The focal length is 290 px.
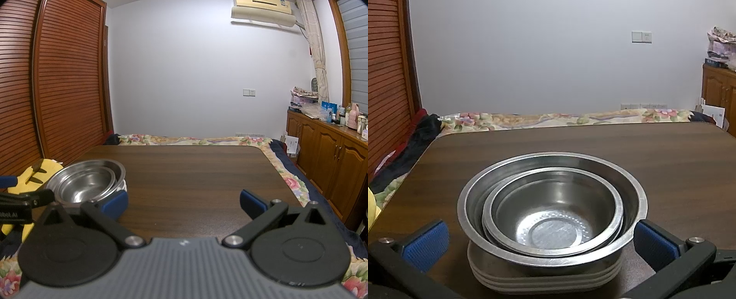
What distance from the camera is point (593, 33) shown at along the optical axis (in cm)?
208.1

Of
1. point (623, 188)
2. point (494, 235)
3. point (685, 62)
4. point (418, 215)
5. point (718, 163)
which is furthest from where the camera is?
point (685, 62)

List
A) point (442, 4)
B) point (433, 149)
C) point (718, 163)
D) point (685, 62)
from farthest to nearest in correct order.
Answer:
point (685, 62), point (442, 4), point (433, 149), point (718, 163)

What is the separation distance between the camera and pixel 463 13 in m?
1.99

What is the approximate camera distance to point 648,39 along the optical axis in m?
2.10

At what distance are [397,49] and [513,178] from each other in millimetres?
1152

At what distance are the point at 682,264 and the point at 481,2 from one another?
7.507 feet

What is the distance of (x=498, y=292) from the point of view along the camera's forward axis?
0.779 ft

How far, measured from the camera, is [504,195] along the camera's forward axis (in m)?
0.30

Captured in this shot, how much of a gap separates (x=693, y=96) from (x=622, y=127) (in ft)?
6.56

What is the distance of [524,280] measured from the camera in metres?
0.23

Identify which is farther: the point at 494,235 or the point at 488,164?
the point at 488,164

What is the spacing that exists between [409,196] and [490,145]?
0.679 feet

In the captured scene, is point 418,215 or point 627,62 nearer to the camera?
point 418,215

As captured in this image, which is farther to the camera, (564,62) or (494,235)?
(564,62)

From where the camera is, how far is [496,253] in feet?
0.68

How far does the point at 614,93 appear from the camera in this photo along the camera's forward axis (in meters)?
2.26

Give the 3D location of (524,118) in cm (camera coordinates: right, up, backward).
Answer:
(-14.7, 16.8, -156.6)

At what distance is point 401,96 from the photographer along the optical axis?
3.872 ft

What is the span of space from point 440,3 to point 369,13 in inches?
50.30

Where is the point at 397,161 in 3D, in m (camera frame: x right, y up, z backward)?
(-0.590, -0.042, -0.988)

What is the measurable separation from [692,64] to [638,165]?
2126 mm

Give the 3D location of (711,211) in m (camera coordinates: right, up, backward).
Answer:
(0.215, -0.082, -0.339)
